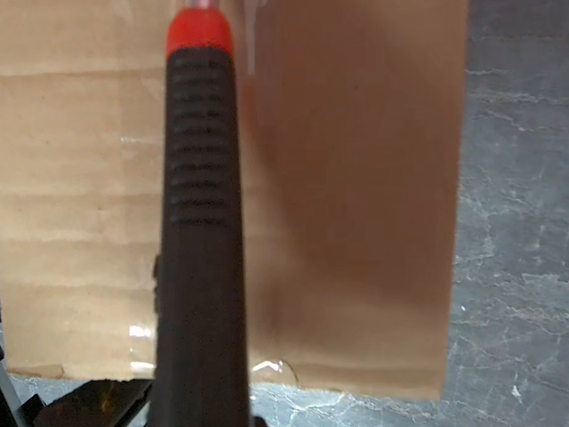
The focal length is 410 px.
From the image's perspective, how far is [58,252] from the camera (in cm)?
11.1

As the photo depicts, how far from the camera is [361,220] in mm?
107

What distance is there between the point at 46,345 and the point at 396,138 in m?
0.112

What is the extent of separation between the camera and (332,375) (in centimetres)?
11.2

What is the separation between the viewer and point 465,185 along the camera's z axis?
11.18 inches

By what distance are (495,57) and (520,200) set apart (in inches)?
3.23

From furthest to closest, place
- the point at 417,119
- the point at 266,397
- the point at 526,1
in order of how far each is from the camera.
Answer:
the point at 266,397
the point at 526,1
the point at 417,119

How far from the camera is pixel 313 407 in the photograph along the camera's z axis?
0.306 metres

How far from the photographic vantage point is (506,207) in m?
0.287

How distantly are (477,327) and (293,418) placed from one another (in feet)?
0.443

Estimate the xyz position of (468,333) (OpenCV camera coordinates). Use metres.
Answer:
(0.115, 0.073, 0.299)

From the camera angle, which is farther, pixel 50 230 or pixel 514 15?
pixel 514 15

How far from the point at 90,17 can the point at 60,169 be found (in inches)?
1.52

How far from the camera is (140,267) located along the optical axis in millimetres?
113

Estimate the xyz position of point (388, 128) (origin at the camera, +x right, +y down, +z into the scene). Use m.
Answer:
(0.024, -0.019, 0.105)

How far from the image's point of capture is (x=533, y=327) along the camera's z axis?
0.300 metres

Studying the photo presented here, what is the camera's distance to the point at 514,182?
28.5 centimetres

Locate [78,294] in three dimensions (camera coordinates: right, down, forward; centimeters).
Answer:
(-6.1, 2.2, 11.3)

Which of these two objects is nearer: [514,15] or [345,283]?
[345,283]

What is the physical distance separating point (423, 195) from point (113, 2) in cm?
8.8

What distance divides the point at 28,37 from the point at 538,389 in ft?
1.120

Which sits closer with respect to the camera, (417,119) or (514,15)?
(417,119)

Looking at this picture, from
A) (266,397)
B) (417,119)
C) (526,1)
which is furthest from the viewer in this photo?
(266,397)
